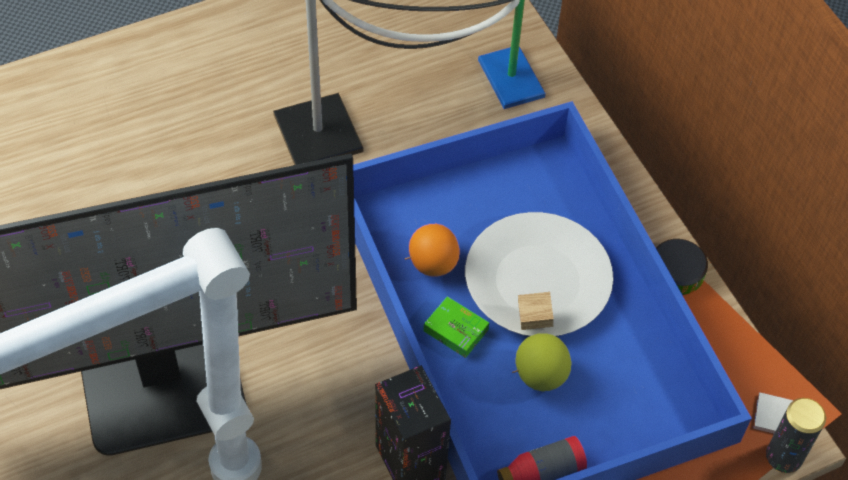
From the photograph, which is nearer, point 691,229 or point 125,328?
point 125,328

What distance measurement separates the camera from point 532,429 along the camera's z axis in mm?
2057

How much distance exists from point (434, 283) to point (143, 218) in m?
0.587

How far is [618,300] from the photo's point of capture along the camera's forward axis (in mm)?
2181

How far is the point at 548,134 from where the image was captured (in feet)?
7.659

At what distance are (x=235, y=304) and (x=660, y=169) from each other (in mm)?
1375

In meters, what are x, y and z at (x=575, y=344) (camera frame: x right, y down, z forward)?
(0.224, 0.154, 2.137)

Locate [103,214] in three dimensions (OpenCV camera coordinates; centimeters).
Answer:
(-37.7, -3.0, 170.1)

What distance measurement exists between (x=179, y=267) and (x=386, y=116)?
0.847 meters

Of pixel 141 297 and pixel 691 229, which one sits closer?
pixel 141 297

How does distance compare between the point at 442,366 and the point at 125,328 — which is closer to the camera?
the point at 125,328

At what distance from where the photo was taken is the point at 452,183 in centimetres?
229.5

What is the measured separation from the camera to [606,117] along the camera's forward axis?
2384 millimetres

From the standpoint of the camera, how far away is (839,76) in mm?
2153

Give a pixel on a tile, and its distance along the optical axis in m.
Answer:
(769, 412), 2.075 m

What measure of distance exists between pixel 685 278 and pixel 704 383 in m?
0.169

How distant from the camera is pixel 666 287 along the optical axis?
2.124 metres

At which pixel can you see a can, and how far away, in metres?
(795, 435), 1.939 metres

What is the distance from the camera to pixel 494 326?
2150 millimetres
